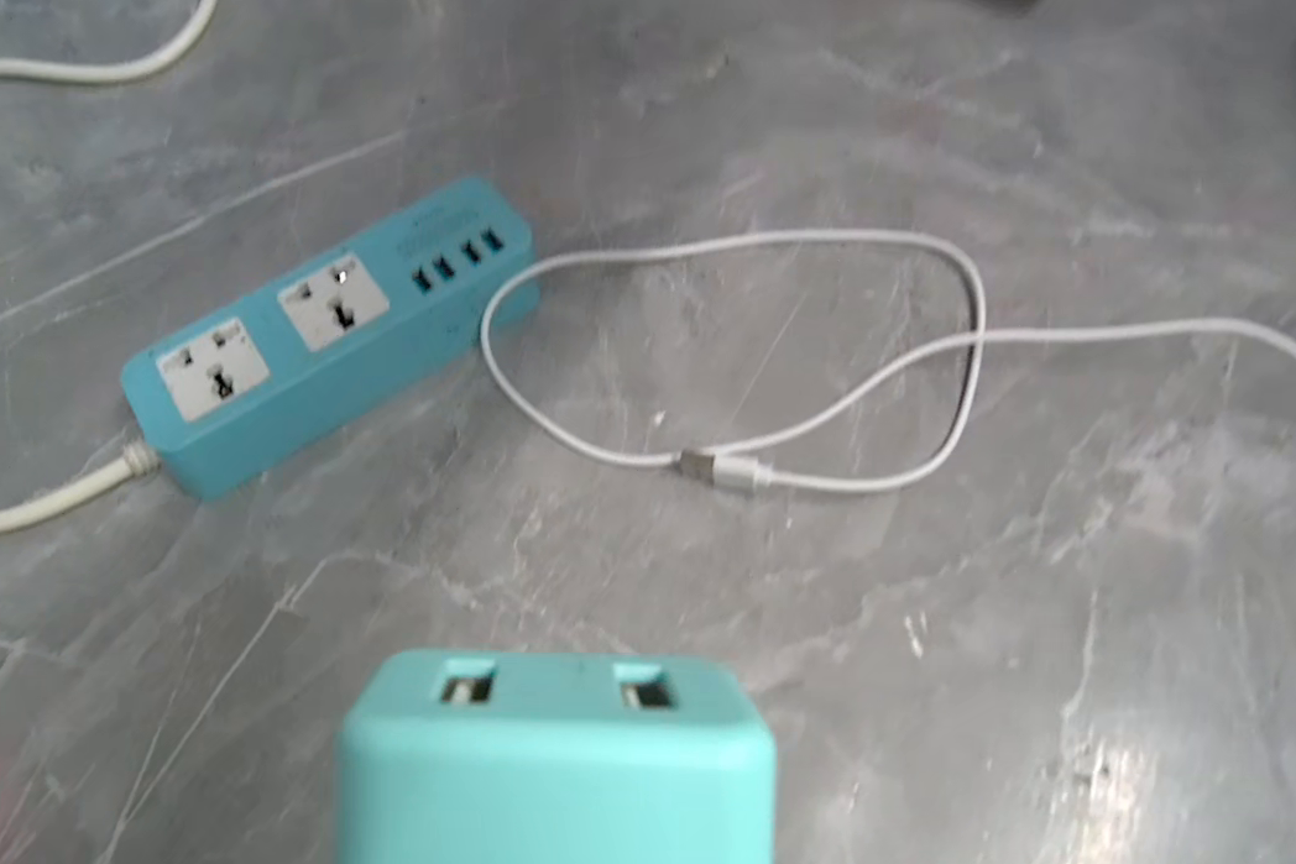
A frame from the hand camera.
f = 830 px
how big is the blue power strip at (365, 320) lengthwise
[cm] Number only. 15.9
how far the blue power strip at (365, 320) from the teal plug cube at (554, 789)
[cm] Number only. 26.6
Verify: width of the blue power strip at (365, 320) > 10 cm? no
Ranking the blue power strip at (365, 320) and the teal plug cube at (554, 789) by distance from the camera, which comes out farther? blue power strip
